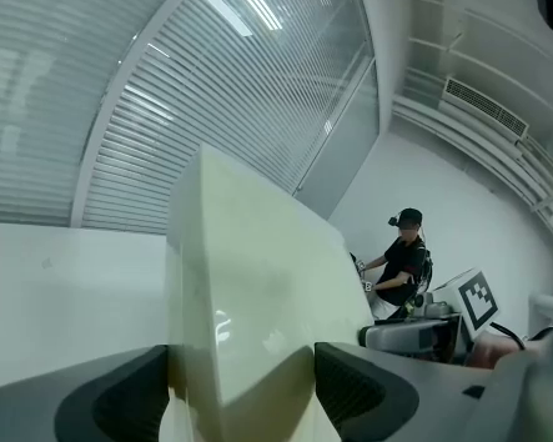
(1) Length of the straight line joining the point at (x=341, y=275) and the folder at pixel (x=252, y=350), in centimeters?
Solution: In the real scene, the point at (x=341, y=275) and the folder at pixel (x=252, y=350) are separated by 11.1 cm, point to point.
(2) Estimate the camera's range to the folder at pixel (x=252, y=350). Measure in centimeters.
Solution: From where the picture was taken, the folder at pixel (x=252, y=350) is about 6.3 cm away.
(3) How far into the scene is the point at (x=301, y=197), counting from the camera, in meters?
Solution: The distance between the lens and the point at (x=301, y=197) is 1.355 m.
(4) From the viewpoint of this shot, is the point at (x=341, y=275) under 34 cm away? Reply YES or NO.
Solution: YES
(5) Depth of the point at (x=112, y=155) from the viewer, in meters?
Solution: Relative to the camera, the point at (x=112, y=155) sits at a depth of 0.384 m.
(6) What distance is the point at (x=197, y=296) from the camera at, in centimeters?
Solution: The point at (x=197, y=296) sits 6.5 cm from the camera.
